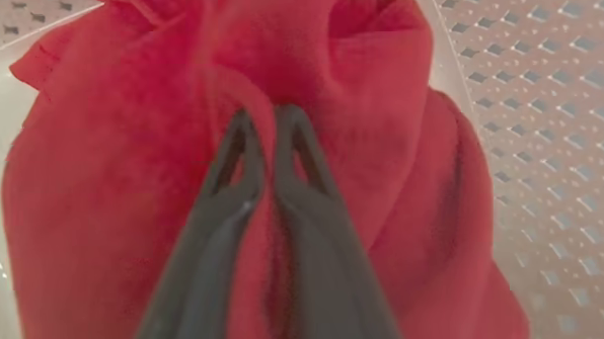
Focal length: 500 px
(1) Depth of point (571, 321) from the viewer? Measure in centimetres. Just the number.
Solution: 21.8
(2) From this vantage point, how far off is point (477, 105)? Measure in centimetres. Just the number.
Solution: 24.8
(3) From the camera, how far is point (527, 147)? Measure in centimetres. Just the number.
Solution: 23.3
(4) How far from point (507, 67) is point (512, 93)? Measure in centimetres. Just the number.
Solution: 1.3
